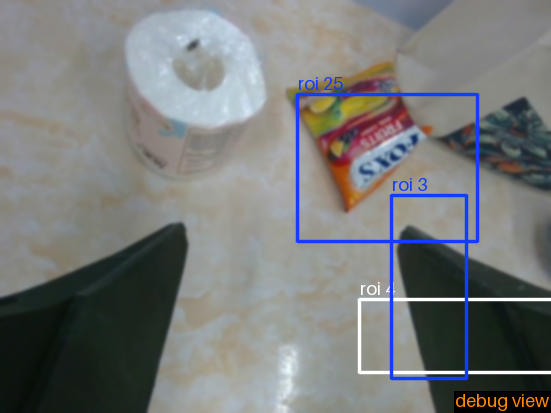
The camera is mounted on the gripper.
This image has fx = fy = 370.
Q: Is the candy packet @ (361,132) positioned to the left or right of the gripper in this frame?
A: Right
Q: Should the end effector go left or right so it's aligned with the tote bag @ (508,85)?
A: Right
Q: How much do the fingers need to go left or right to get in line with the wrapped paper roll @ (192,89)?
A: Left 7.1cm
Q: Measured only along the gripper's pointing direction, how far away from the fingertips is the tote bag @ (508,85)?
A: Roughly 23.7cm
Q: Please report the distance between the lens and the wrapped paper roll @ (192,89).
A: Roughly 26.4cm
